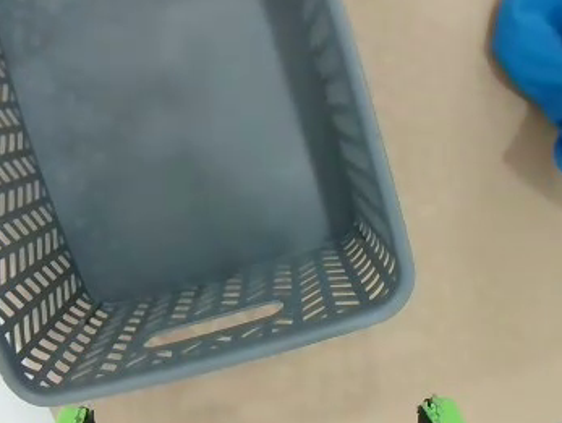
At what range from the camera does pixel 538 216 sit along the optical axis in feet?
1.284

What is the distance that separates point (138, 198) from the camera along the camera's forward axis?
389 millimetres

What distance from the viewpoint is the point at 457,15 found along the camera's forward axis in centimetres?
36.5

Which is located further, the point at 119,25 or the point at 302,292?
the point at 119,25

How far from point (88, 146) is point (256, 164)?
0.115 meters

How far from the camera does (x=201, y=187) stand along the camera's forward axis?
387mm

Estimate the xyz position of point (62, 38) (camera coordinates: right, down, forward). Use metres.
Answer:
(-0.147, -0.118, 0.367)

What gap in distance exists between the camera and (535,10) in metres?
0.334

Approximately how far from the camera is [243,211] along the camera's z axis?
0.390 m

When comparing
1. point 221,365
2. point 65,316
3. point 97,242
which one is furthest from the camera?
point 97,242

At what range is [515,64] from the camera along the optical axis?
350 mm

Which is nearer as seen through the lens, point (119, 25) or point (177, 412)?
point (119, 25)

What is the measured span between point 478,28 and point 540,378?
26.8cm

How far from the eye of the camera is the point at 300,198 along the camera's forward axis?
38.7 cm

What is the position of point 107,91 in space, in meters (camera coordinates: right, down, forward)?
(-0.115, -0.080, 0.375)

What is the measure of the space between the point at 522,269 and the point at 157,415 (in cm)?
29.5

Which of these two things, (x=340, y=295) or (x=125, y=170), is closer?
(x=340, y=295)

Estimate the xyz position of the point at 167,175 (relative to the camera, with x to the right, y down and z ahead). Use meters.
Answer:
(-0.075, -0.024, 0.386)

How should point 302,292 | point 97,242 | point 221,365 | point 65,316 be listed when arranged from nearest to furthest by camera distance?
point 221,365, point 302,292, point 65,316, point 97,242

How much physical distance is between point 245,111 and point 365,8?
0.337 ft

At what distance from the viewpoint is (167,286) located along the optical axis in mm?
401

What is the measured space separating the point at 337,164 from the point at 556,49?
160 millimetres

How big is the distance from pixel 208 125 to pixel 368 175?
0.137 m
